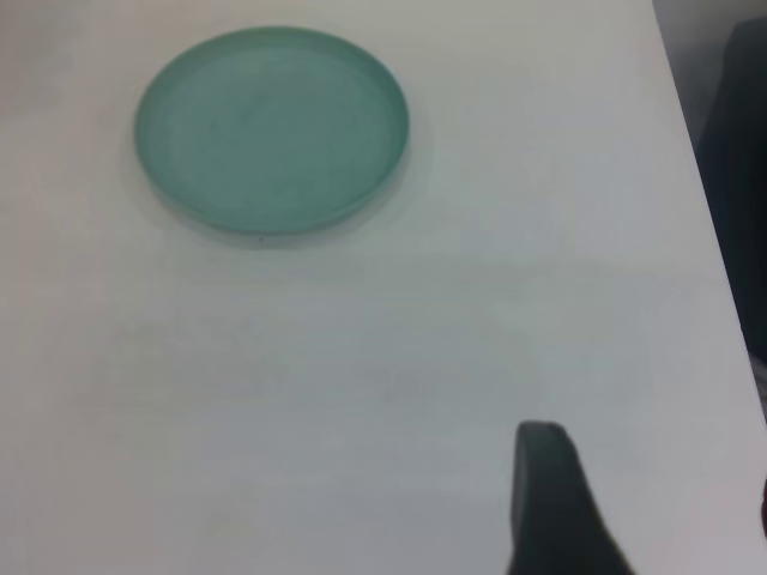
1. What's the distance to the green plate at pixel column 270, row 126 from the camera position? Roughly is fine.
0.56 metres.
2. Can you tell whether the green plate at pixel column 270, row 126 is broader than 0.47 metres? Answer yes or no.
No.
